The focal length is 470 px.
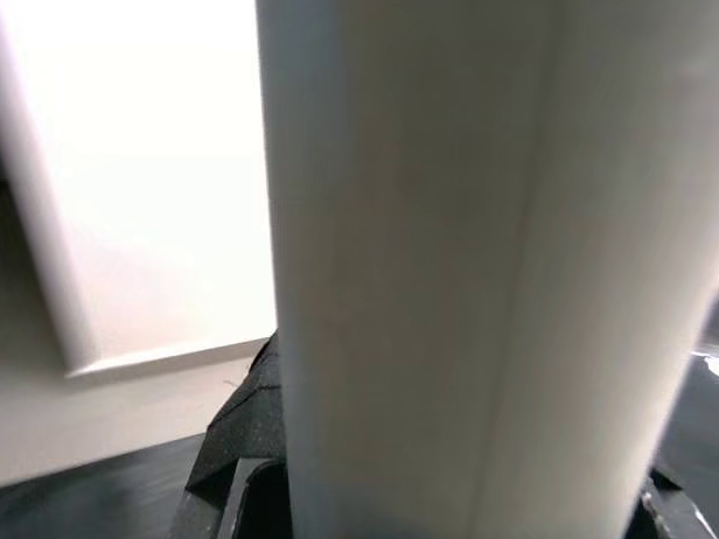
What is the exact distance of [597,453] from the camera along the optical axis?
5.6cm

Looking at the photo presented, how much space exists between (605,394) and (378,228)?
3.2 centimetres

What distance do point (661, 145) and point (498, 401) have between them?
3.0 centimetres

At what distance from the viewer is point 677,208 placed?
0.046 m

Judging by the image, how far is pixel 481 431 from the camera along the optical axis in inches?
2.08

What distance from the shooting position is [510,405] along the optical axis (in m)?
0.051

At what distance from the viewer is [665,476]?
0.064 meters

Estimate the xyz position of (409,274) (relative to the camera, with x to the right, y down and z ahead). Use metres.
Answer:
(0.005, 0.001, 0.047)

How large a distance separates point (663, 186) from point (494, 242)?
0.058 feet

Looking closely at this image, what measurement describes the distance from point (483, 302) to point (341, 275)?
0.59 inches

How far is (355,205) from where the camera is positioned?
4.7cm

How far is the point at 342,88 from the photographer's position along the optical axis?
4.5 cm

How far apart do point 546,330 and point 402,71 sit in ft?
0.095

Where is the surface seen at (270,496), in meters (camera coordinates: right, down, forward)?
(-0.012, 0.030, 0.062)

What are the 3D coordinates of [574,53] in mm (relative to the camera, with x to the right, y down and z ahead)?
(19, -19, 41)

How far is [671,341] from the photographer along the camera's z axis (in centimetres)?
5.2

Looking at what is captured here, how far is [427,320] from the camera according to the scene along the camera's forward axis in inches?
1.89
